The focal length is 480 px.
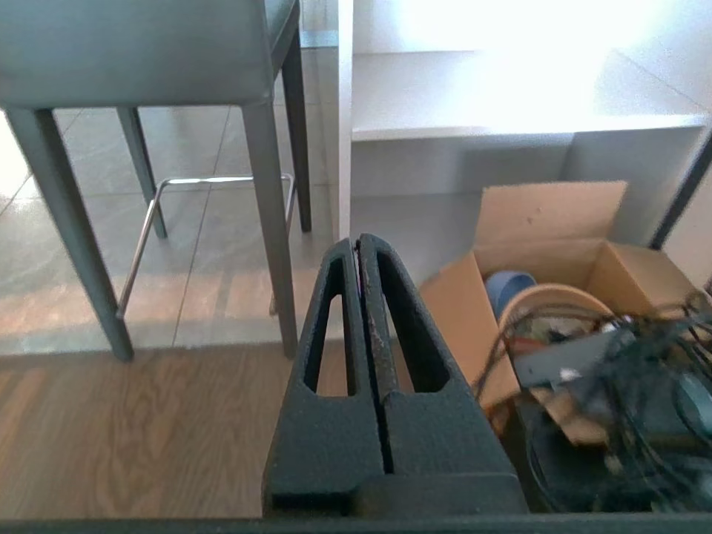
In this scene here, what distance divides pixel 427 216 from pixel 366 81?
1.201ft

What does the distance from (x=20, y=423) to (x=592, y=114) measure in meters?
1.091

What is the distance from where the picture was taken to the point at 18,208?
1306mm

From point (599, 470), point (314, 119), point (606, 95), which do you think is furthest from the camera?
point (314, 119)

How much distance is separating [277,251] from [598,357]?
0.494 metres

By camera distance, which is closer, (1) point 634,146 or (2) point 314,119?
(1) point 634,146

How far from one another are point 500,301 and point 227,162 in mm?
1022

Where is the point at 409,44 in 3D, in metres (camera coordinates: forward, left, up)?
(0.933, -0.103, 0.430)

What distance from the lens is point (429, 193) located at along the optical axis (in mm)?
1157

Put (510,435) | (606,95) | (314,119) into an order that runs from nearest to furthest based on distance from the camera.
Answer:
1. (510,435)
2. (606,95)
3. (314,119)

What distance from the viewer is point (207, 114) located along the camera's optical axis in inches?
69.32

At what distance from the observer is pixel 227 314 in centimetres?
102.7

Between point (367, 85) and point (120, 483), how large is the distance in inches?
30.57

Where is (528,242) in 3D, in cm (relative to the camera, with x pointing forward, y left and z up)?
(86.1, -30.1, 4.2)

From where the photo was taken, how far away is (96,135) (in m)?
1.629

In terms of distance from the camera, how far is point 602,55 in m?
0.910

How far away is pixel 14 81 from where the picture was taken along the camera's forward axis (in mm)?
578

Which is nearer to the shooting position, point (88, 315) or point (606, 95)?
point (606, 95)

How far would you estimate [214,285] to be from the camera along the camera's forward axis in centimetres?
109.3

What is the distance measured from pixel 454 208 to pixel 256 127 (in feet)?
1.952

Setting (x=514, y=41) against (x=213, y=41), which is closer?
(x=213, y=41)

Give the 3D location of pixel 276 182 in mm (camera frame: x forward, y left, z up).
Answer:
(694, 117, 124)

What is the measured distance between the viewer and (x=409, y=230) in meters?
1.056
